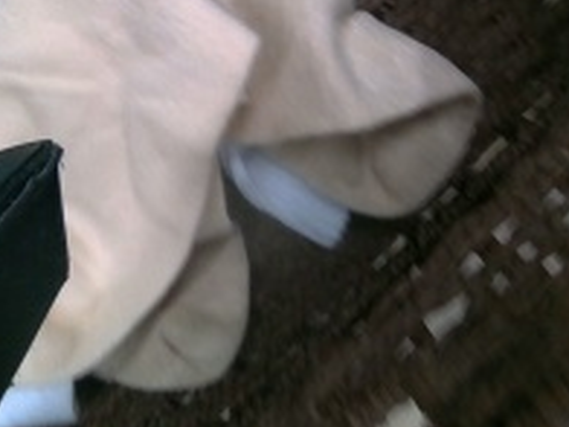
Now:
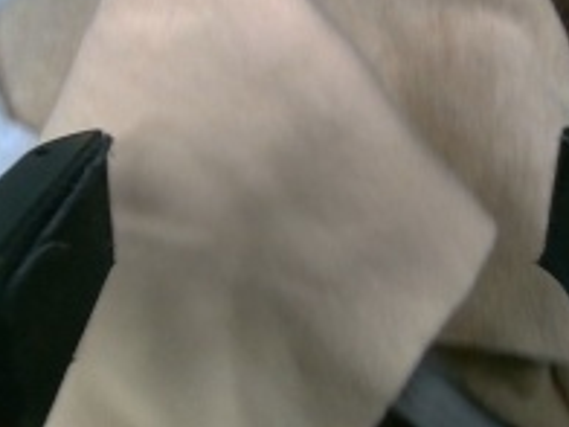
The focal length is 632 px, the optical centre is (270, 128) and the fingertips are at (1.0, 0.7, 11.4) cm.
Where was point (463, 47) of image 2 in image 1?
out of view
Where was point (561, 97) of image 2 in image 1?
out of view
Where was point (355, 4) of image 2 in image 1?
out of view
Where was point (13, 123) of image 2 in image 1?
out of view
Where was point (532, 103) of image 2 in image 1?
out of view
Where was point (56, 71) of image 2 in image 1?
out of view
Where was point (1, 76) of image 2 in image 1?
out of view
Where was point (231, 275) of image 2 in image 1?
[113, 107]
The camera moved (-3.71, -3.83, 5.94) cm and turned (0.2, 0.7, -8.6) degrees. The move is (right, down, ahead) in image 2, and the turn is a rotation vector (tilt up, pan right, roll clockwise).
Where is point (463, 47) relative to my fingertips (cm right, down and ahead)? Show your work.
Match in image 1: out of view, so can't triangulate
Depth by eye ≈ 13.0 cm
Right of the camera = (x − centre x) × depth / focal length = (463 − 270) × 13.0 / 632 = 4.0 cm
Down from the camera = (y − centre y) × depth / focal length = (47 − 128) × 13.0 / 632 = -1.7 cm
From the fingertips = (right, down, depth) − fingertips = (4.0, -1.7, 13.0) − (1.0, 0.7, 11.4) = (3.0, -2.4, 1.6) cm
Between the fingers? no
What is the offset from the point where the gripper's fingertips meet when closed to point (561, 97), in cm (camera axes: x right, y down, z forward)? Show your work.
Match in image 1: out of view, so can't triangulate
Depth by eye ≈ 12.6 cm
Right of the camera = (x − centre x) × depth / focal length = (561 − 270) × 12.6 / 632 = 5.8 cm
Down from the camera = (y − centre y) × depth / focal length = (97 − 128) × 12.6 / 632 = -0.6 cm
From the fingertips = (right, down, depth) − fingertips = (5.8, -0.6, 12.6) − (1.0, 0.7, 11.4) = (4.8, -1.3, 1.2) cm
Between the fingers? no
